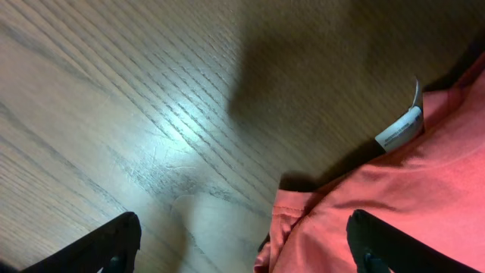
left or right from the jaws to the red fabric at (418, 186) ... right
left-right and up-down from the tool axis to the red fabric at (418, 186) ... right by 11.4 cm; down by 2.6 cm
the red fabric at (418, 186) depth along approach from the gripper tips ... 5.7 cm
